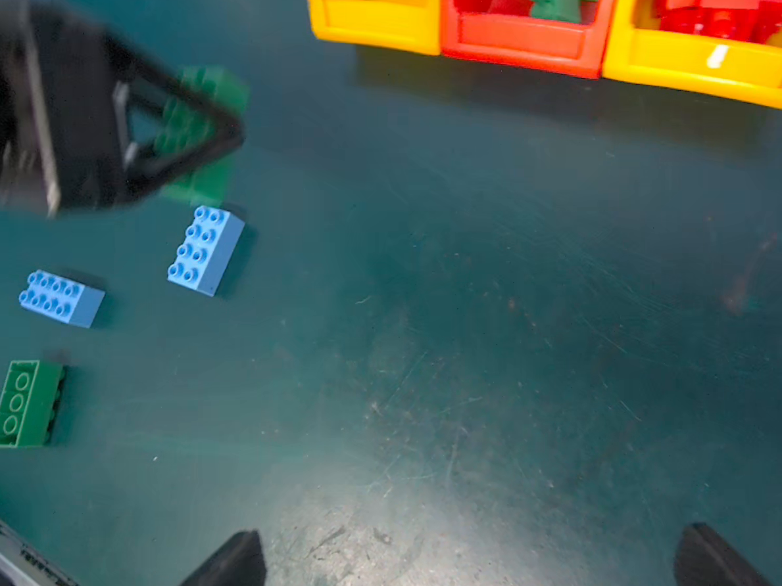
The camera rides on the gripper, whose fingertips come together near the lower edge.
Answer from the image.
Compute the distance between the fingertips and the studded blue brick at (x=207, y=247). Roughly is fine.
336mm
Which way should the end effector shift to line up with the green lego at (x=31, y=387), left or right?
left
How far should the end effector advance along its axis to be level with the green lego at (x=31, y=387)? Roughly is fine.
232mm
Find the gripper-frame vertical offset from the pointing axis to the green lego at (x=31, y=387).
130mm down
